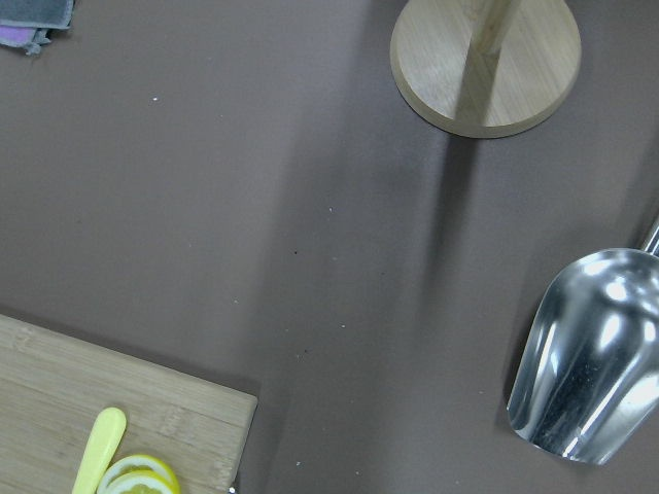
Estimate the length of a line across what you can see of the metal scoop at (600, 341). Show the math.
Actual span ≈ 14.8 cm
Opposite edges: (566, 457), (629, 249)
Span in the image = √((629 − 566)² + (457 − 249)²) = 217 px
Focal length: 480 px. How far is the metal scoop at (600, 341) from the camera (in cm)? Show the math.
Depth = focal length × actual span / span in the image = 480 × 14.8 / 217 = 32.7 cm
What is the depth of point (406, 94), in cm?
38.8
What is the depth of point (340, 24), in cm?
41.4
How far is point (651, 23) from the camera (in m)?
0.389
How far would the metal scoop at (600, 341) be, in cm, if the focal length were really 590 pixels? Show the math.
Depth = focal length × actual span / span in the image = 590 × 14.8 / 217 = 40.2 cm
